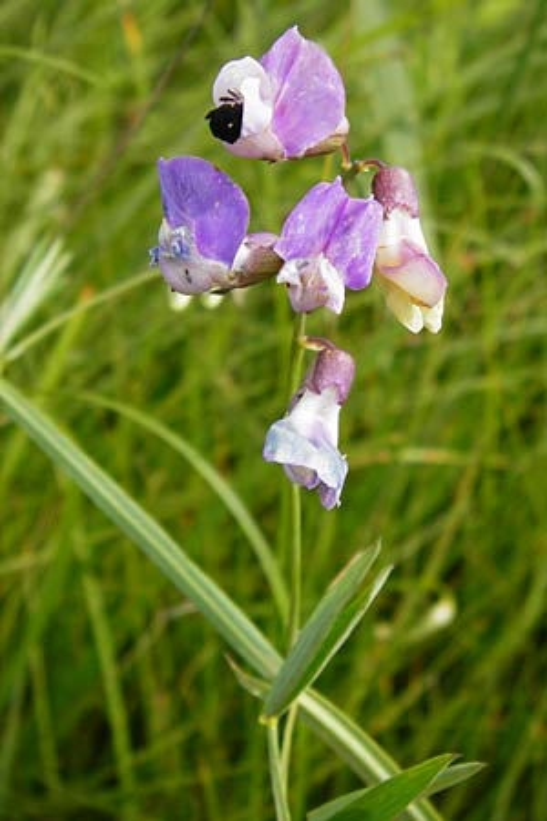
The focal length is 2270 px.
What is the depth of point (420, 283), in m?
0.312
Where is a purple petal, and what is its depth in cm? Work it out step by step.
Location: (303, 92)
Edges: (294, 26), (310, 146)
Size in the image = √((310 − 294)² + (146 − 26)²) = 121 px
Real size ≈ 1.6 cm
Depth = focal length × real size ÷ size in the image = 2270 × 1.6 ÷ 121 = 30.0 cm
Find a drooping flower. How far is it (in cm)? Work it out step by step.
Location: (316, 426)
Edges: (307, 488), (329, 342)
Size in the image = √((329 − 307)² + (488 − 342)²) = 148 px
Real size ≈ 2.0 cm
Depth = focal length × real size ÷ size in the image = 2270 × 2.0 ÷ 148 = 30.7 cm
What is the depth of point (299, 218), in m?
0.300
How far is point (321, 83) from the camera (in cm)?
30.2
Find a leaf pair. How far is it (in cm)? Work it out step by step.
Location: (325, 632)
Edges: (265, 719), (378, 544)
Size in the image = √((378 − 265)² + (719 − 544)²) = 208 px
Real size ≈ 3.0 cm
Depth = focal length × real size ÷ size in the image = 2270 × 3.0 ÷ 208 = 32.7 cm
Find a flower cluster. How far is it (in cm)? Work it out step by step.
Location: (307, 236)
Edges: (263, 57), (336, 502)
Size in the image = √((336 − 263)² + (502 − 57)²) = 451 px
Real size ≈ 6.1 cm
Depth = focal length × real size ÷ size in the image = 2270 × 6.1 ÷ 451 = 30.7 cm
